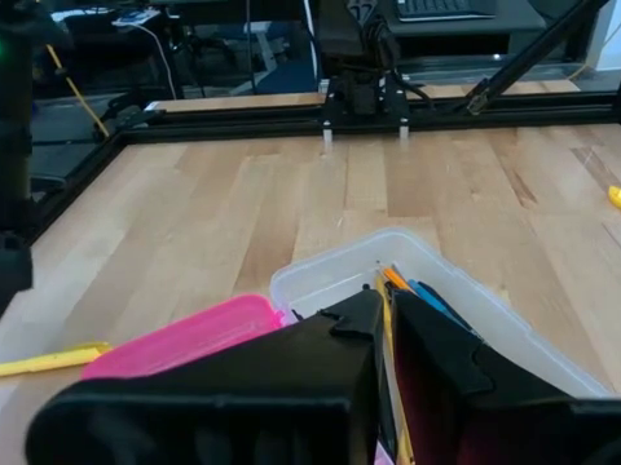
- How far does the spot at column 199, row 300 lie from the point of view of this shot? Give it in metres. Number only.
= 0.372
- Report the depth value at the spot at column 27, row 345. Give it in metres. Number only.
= 0.352
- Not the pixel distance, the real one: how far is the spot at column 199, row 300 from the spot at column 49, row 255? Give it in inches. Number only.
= 7.6
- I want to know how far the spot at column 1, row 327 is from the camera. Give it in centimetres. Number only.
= 37.2
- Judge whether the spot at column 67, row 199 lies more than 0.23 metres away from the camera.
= yes
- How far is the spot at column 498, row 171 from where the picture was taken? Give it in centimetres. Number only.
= 48.9
